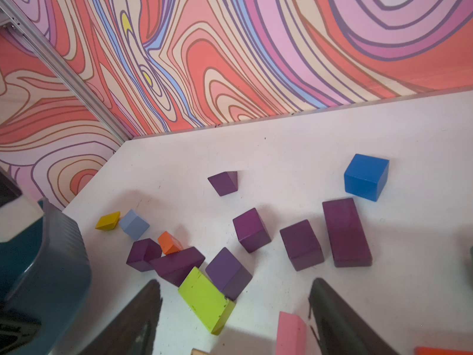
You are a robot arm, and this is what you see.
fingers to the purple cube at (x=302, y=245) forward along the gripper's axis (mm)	73
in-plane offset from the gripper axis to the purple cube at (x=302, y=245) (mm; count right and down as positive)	(60, 45)
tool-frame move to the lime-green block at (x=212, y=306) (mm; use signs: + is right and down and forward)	(-23, 106, 60)
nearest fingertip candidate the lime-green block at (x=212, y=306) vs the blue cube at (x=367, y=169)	lime-green block
